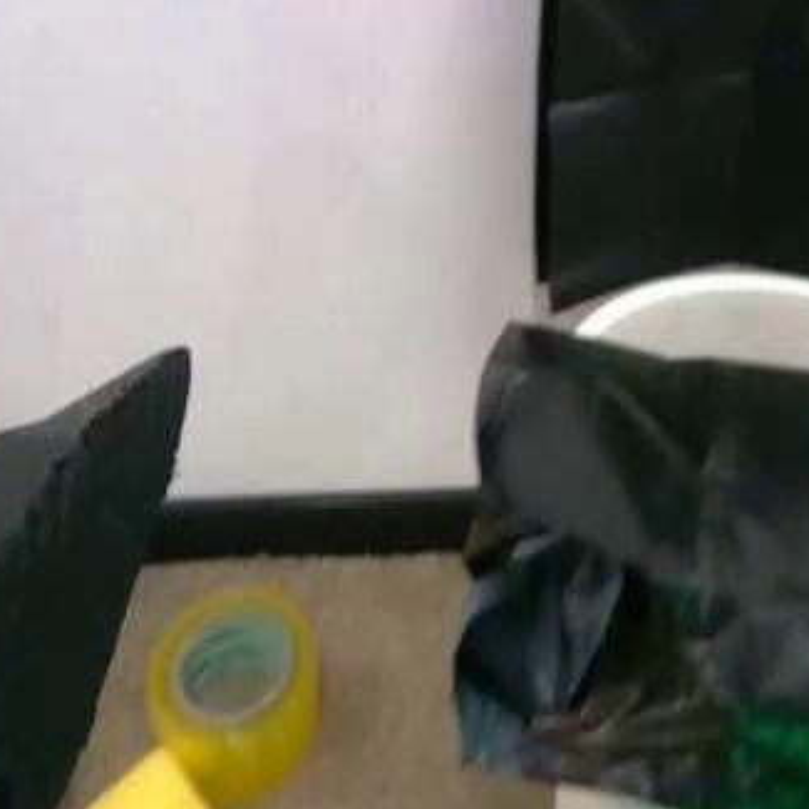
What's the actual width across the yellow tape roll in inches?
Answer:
Around 4.7 in
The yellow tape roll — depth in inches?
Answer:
Around 24.6 in
